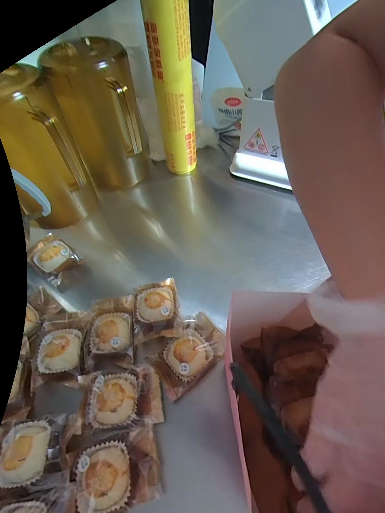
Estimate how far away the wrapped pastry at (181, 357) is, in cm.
38.8
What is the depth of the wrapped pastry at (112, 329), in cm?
41.3
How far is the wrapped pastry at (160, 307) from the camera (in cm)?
43.2
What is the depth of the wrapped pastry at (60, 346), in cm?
40.5
